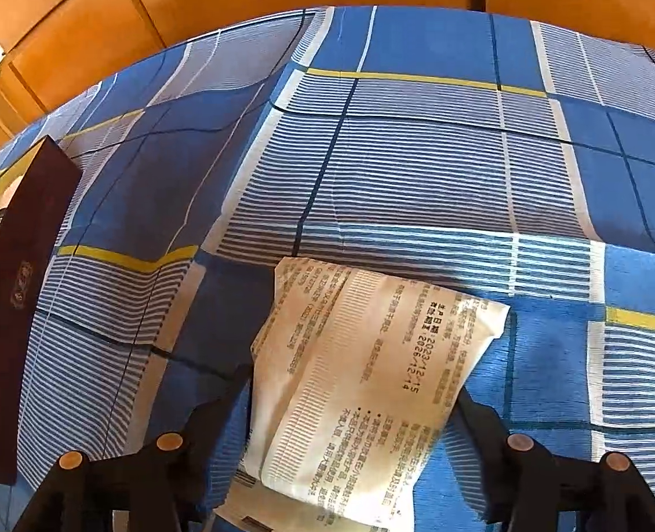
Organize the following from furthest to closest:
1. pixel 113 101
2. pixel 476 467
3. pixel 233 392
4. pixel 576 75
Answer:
pixel 113 101, pixel 576 75, pixel 233 392, pixel 476 467

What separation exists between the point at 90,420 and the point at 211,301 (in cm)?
9.2

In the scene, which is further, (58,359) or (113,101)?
(113,101)

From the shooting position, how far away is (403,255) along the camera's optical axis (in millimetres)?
140

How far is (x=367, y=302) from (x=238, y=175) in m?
0.107

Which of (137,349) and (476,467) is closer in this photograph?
(476,467)

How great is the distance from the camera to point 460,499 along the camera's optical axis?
9.3 cm

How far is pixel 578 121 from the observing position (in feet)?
0.535

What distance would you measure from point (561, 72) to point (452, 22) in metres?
0.090

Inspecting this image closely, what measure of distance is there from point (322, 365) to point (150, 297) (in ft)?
0.331

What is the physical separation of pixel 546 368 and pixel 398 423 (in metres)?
0.061

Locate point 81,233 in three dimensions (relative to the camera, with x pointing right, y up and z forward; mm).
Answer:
(-171, 24, 204)

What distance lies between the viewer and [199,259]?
157 millimetres

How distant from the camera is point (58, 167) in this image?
0.228 m

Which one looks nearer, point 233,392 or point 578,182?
point 233,392

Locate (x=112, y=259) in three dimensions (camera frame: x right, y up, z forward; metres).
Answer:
(-0.127, 0.004, 0.184)

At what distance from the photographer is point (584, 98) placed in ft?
0.562

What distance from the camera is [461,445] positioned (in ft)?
0.278

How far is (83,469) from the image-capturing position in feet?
0.190

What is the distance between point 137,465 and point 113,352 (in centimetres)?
10.6

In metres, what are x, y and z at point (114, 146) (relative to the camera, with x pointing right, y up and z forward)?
(-0.186, 0.104, 0.259)

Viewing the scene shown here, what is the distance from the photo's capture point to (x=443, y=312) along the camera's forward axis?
108mm

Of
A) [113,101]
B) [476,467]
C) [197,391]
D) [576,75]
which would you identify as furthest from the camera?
[113,101]
